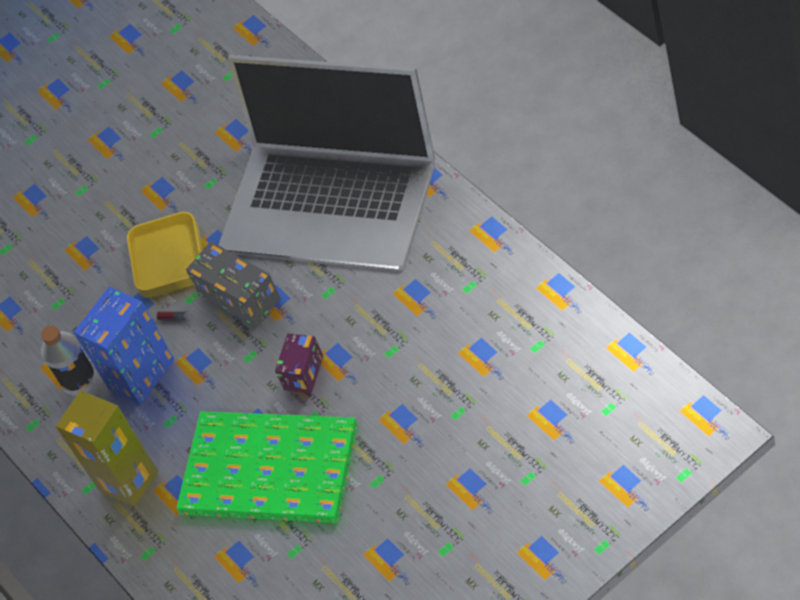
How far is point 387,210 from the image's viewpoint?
3.77m

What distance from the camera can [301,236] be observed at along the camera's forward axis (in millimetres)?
3774

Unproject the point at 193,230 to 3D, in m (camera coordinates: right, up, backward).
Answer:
(-0.352, 0.119, -3.842)

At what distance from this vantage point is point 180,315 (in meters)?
3.73

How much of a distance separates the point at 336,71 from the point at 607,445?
0.78 meters

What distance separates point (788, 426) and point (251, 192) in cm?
115.7

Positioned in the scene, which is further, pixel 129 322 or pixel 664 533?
pixel 129 322

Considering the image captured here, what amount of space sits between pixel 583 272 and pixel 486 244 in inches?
35.34

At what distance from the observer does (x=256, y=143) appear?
3897 mm

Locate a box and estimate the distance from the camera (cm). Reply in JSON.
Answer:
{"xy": [233, 284], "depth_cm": 366.8}

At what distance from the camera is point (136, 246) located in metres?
3.85

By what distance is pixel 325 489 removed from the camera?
3.48 meters

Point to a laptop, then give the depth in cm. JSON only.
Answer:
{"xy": [330, 162], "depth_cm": 384.6}

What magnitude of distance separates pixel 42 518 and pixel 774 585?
4.801ft

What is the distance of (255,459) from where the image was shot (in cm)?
353.7

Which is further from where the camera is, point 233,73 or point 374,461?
point 233,73

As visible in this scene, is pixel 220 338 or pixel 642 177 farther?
pixel 642 177

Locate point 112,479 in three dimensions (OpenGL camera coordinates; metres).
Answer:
(-0.447, -0.279, -3.501)

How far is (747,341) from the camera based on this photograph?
172.94 inches
